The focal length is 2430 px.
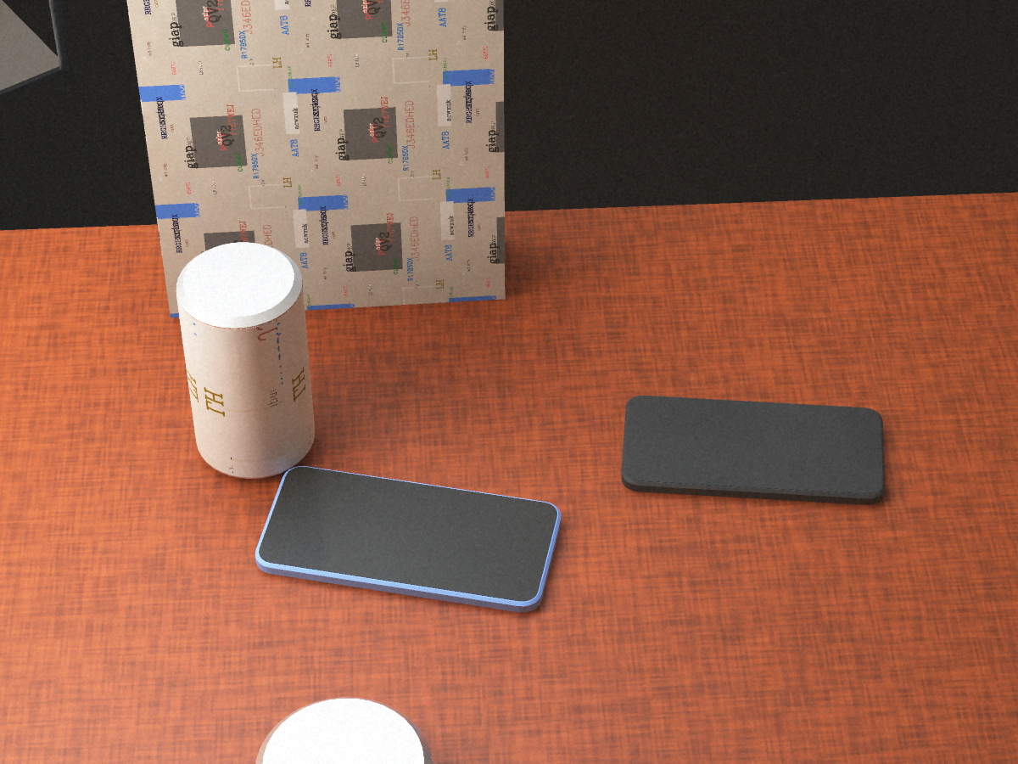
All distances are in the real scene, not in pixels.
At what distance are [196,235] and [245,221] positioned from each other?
1.17 inches

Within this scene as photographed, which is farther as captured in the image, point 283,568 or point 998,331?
point 998,331

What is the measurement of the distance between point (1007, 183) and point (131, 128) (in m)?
0.95

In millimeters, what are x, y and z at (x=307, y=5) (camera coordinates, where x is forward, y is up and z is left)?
(1281, 198, 106)

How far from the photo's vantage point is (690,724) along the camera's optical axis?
1.22 meters

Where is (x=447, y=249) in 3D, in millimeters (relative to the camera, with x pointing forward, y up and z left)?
(1409, 76, 36)

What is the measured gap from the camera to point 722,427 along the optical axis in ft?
4.45

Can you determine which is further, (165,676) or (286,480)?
(286,480)

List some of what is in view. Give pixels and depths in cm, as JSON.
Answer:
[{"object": "phone", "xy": [410, 538], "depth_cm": 129.7}]

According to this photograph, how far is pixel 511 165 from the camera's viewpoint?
103.36 inches

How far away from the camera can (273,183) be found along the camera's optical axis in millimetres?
1364

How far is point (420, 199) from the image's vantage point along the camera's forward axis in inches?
54.37

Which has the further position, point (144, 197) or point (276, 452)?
point (144, 197)

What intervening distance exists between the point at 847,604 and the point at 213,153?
0.42 metres

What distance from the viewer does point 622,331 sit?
142.2 centimetres

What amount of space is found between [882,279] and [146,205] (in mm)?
1286

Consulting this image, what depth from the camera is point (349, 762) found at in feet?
3.81

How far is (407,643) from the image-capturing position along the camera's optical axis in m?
1.26
